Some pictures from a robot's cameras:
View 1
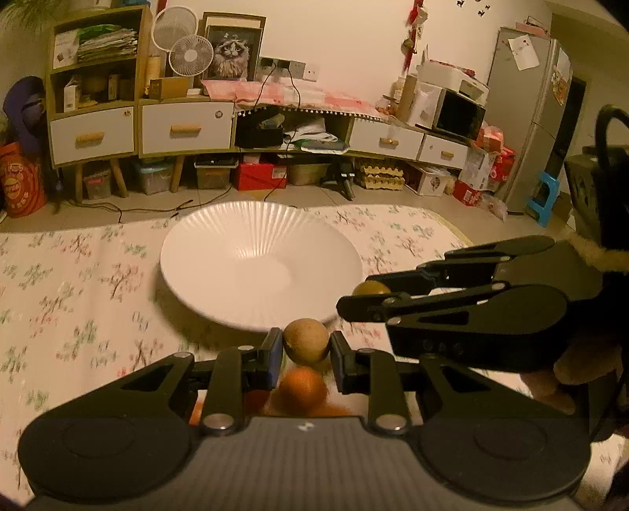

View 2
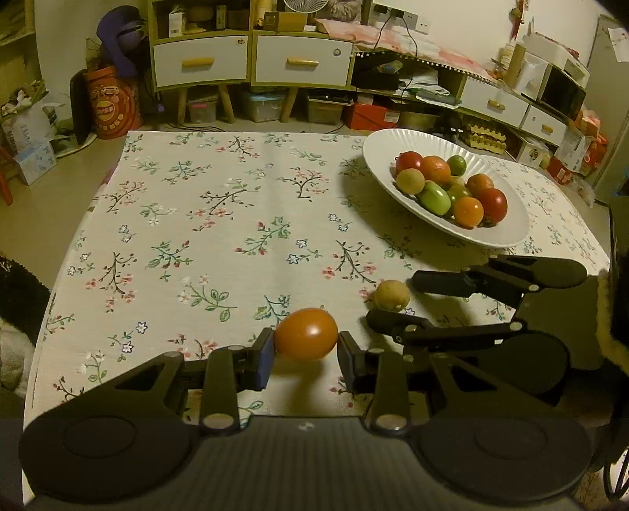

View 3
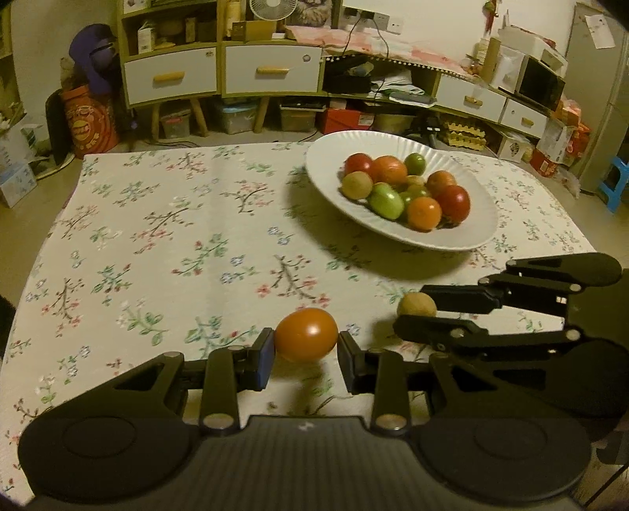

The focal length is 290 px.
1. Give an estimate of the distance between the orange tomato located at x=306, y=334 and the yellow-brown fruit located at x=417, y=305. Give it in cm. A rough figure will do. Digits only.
7
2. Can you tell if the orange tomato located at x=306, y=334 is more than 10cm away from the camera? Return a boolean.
True
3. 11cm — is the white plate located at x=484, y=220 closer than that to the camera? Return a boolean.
False
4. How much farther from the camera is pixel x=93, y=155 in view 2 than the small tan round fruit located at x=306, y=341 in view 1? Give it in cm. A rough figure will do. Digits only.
77
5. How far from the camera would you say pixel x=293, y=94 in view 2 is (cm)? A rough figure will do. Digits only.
104
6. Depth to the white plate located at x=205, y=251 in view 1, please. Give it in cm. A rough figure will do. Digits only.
31
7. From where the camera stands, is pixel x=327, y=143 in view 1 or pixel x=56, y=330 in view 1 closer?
pixel x=56, y=330 in view 1
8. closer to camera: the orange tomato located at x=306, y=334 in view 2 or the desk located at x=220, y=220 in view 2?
orange tomato
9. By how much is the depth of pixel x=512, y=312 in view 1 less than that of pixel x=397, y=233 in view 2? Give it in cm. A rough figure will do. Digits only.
17
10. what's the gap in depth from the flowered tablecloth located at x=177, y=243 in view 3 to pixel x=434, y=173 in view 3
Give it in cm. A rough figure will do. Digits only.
5
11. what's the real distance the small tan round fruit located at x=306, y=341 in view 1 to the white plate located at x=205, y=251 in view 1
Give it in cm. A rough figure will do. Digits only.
20
